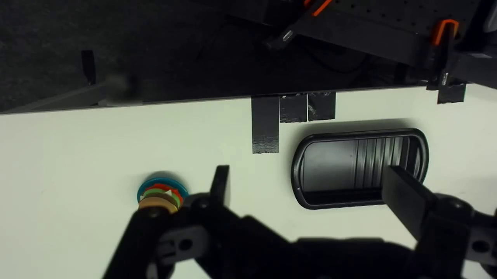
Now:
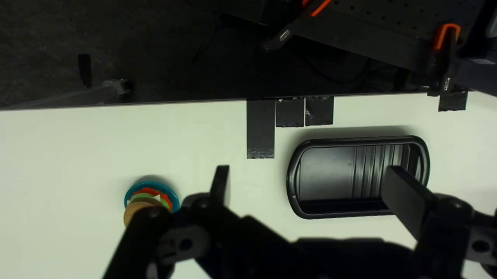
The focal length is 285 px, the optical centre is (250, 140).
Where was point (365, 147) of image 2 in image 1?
[367, 140]
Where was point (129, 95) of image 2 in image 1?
[133, 91]
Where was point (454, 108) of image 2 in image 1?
[452, 100]
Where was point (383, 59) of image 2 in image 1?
[383, 55]
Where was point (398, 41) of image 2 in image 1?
[397, 37]
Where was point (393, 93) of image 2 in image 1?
[393, 87]
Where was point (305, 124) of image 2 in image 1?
[308, 120]
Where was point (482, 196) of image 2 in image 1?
[482, 184]
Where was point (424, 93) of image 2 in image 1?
[424, 87]
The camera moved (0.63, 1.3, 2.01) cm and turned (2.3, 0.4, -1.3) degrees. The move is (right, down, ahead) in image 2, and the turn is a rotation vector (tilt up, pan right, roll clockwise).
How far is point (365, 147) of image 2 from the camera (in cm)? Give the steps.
Same point in image 1: (367, 140)
Lens distortion: small
With the camera's turn undone = (367, 140) rotated by (-2.3, -0.4, 1.3) degrees = (365, 154)
Shift in y = 154 − 147 = 7 px, too small to triangulate
Depth by eye ≈ 52.1 cm
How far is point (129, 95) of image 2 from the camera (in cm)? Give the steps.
Same point in image 1: (133, 91)
Lens distortion: small
With the camera's turn undone = (133, 91) rotated by (-2.3, -0.4, 1.3) degrees = (132, 100)
Shift in y = 100 − 95 = 5 px, too small to triangulate
Depth by eye ≈ 123.0 cm
